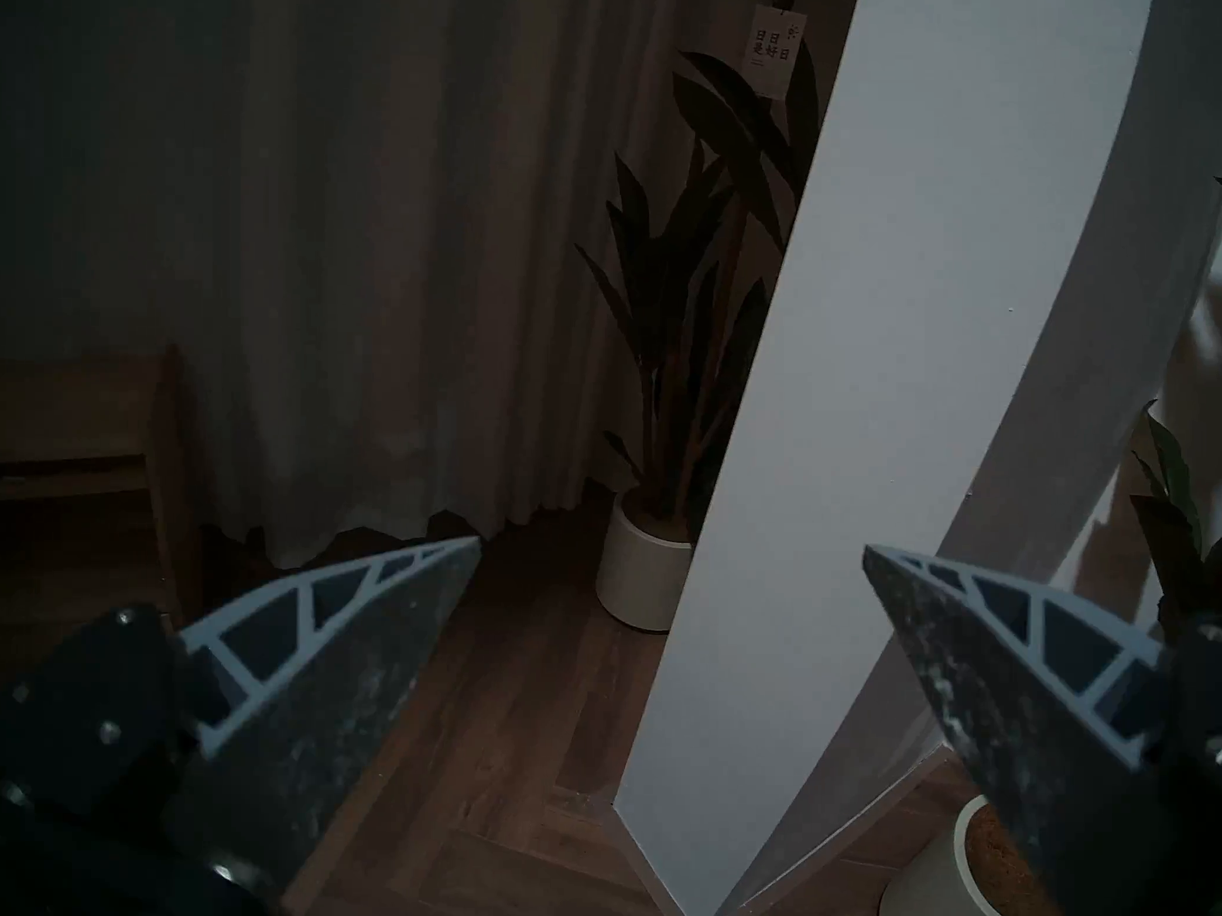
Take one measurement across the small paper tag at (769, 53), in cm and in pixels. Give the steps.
Physical size: about 12.3 cm
Edges: (758, 93), (782, 11)
Size in the image = sqrt((782 - 758)^2 + (93 - 11)^2) = 85 px
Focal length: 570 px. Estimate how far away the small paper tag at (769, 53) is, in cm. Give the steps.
Distance from the camera = focal length * physical size / size in the image = 570 * 12.3 / 85 = 82.5 cm
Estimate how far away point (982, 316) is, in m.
0.339
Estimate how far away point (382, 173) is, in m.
0.833
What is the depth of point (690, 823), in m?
0.600
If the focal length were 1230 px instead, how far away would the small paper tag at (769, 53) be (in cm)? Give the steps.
Distance from the camera = focal length * physical size / size in the image = 1230 * 12.3 / 85 = 178.0 cm
